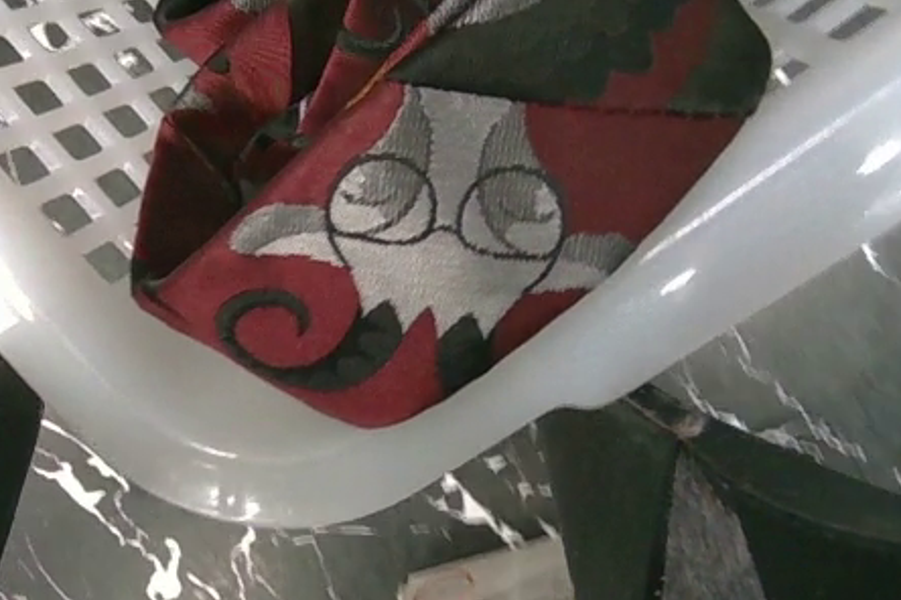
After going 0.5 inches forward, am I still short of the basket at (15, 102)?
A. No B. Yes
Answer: B
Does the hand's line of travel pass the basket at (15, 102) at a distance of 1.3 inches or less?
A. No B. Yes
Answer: A
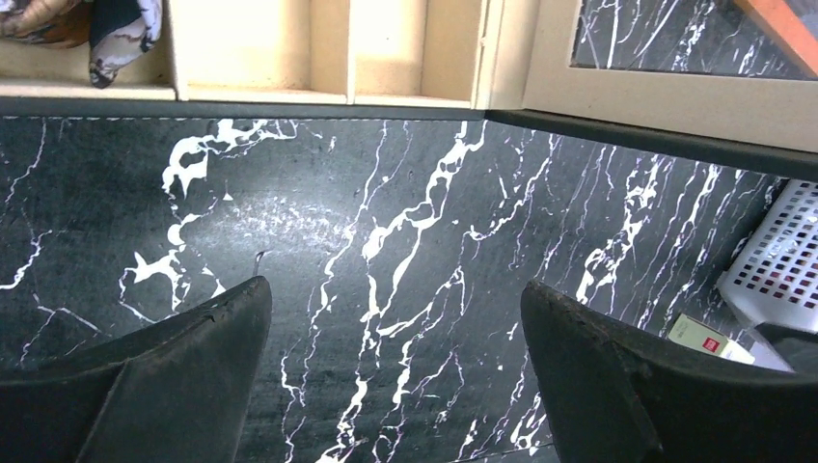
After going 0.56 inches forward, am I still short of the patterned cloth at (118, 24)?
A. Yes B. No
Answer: A
